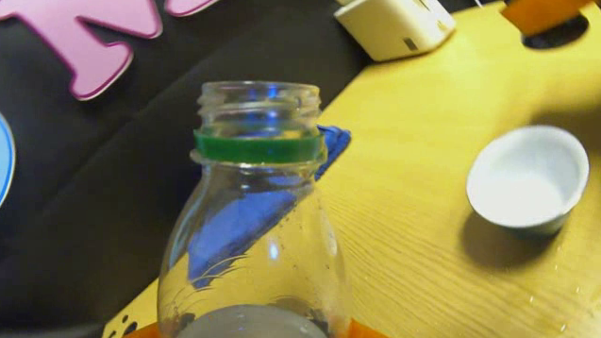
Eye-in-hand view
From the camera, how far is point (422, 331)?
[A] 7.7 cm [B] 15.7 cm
[B]

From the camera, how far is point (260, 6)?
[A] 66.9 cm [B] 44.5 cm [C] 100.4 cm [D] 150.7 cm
[B]

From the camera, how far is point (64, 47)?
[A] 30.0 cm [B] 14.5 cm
[A]

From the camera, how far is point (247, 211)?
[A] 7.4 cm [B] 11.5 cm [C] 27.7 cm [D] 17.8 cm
[A]

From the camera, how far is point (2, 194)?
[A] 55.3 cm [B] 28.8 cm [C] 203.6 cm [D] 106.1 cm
[B]

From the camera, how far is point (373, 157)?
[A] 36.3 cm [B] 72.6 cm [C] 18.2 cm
[A]

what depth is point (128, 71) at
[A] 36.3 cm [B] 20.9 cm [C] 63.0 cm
[A]

